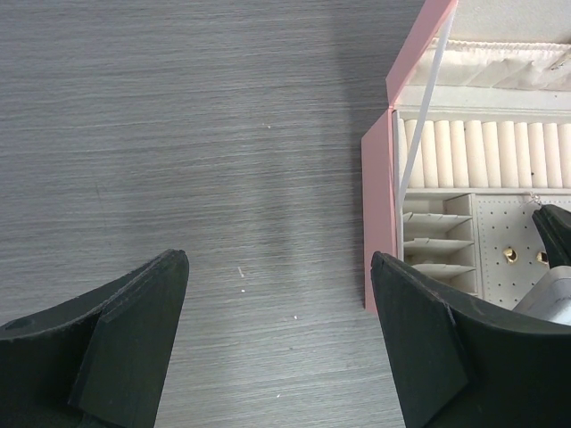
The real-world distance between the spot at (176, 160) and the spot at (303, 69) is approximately 16 centimetres.
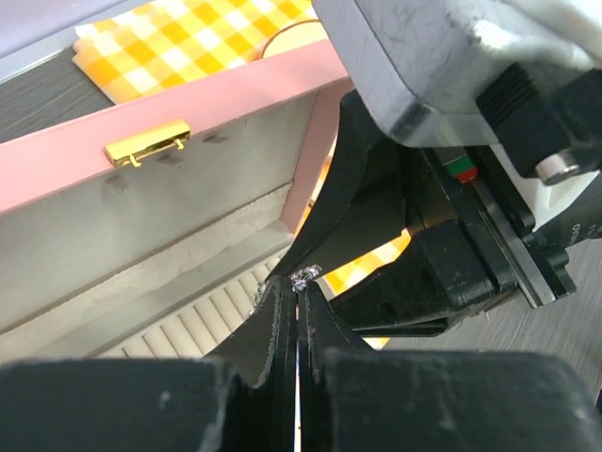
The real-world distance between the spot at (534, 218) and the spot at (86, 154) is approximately 15 centimetres.
